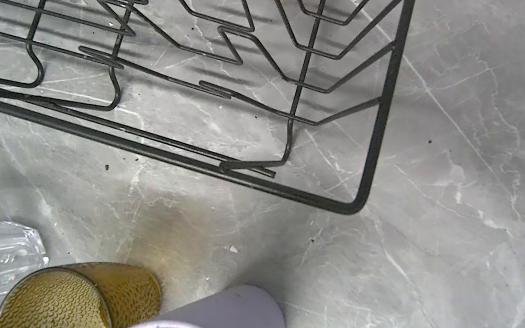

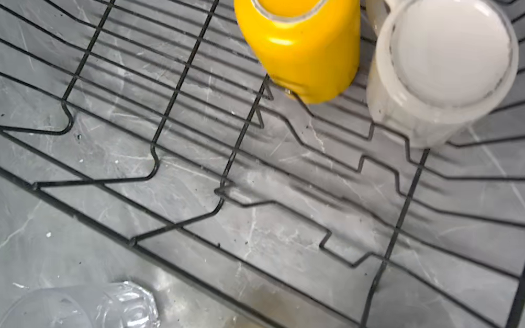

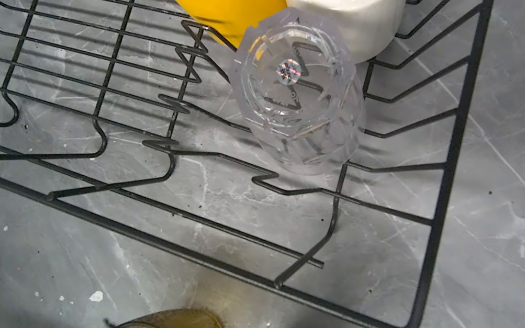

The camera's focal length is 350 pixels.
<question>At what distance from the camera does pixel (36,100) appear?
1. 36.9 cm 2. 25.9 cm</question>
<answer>1</answer>
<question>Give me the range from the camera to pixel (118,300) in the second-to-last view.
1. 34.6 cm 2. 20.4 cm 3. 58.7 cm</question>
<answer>1</answer>
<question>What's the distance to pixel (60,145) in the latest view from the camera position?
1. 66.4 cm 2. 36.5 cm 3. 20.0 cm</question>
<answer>2</answer>
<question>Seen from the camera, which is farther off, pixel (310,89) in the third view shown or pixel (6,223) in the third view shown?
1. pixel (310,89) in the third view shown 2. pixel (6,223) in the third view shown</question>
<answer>2</answer>
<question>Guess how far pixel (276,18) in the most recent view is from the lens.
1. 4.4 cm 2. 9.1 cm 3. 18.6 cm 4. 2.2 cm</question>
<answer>3</answer>
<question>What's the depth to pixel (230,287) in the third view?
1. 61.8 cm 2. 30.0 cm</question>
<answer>2</answer>
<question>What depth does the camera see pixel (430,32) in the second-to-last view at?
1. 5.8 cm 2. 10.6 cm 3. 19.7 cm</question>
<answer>3</answer>
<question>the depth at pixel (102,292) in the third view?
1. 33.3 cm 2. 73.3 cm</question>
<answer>1</answer>
